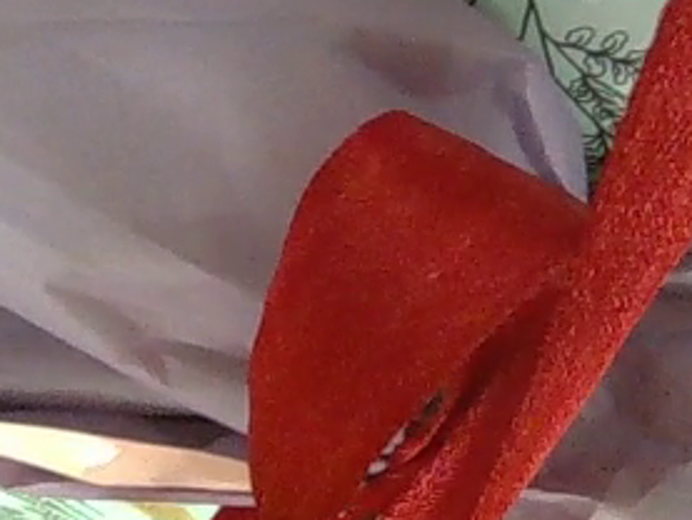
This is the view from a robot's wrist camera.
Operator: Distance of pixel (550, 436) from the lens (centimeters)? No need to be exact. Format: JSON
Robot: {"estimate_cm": 9}
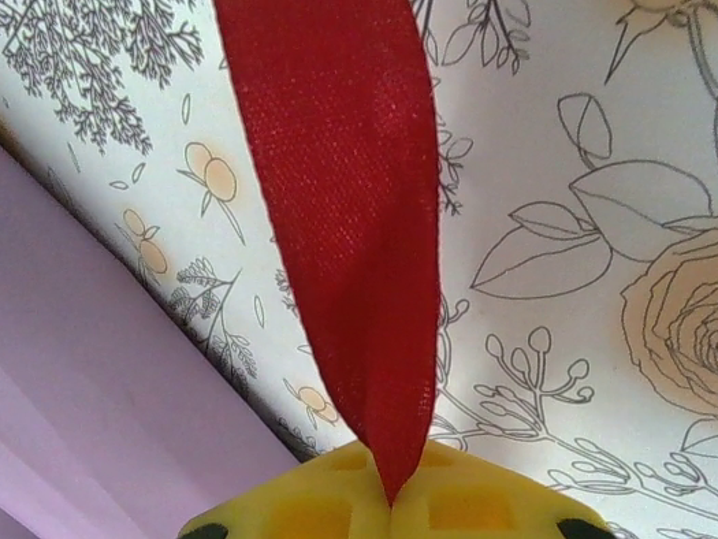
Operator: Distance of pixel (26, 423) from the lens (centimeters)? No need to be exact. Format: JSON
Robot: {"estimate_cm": 13}
